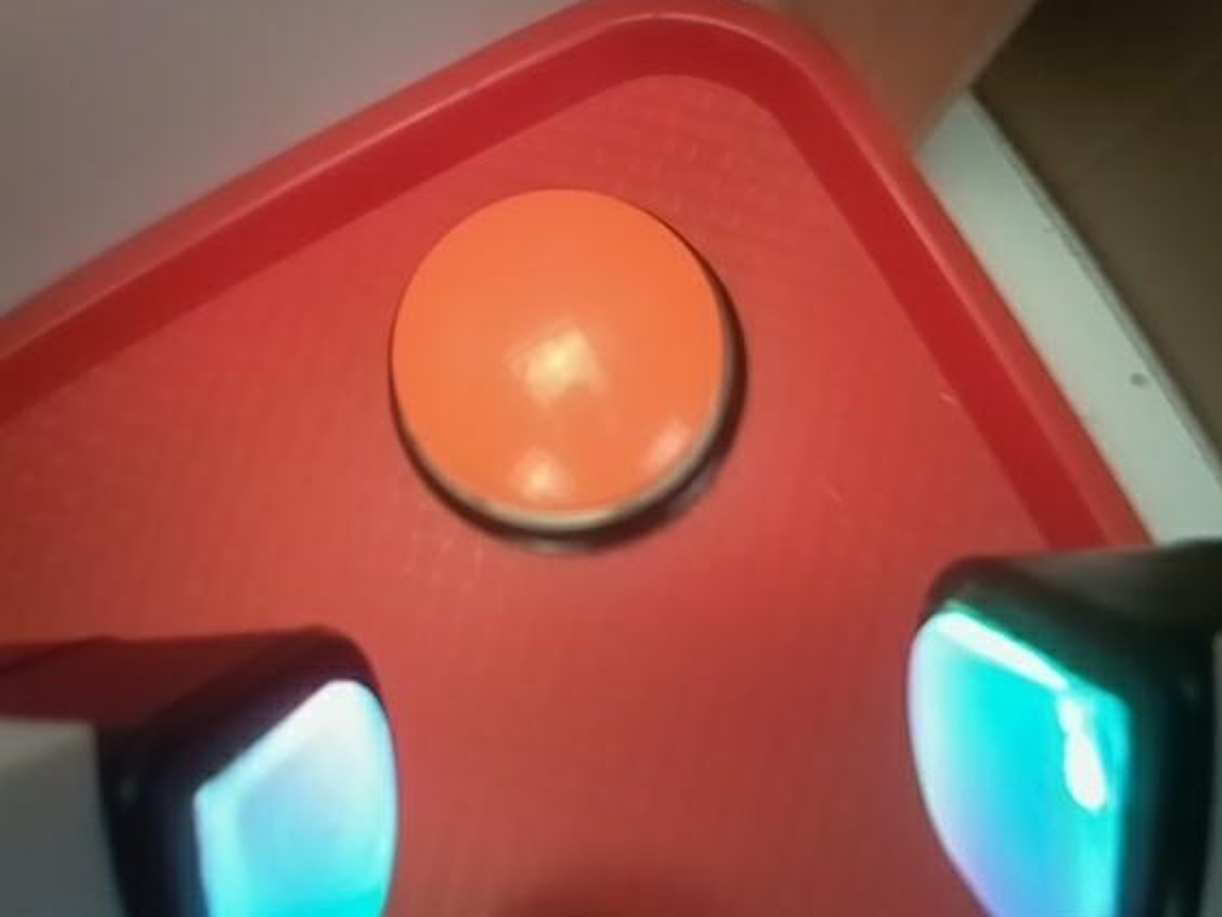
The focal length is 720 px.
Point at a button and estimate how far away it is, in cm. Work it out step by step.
Position in the image: (556, 357)
Endpoints: (439, 482), (680, 240)
Apparent size = √((680 - 439)² + (482 - 240)²) = 342 px
Actual size ≈ 7.4 cm
Distance from the camera = focal length · actual size / apparent size = 720 · 7.4 / 342 = 15.6 cm
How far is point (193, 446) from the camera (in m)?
0.18
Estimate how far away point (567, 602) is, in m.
0.18
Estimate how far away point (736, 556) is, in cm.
18.0
